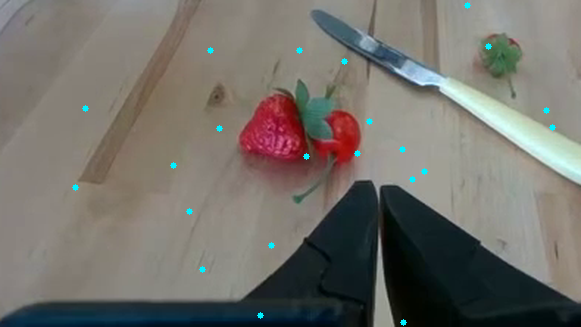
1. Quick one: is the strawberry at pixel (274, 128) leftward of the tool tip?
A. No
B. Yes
B.
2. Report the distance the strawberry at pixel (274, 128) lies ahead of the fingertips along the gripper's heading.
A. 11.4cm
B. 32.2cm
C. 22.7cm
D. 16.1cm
A.
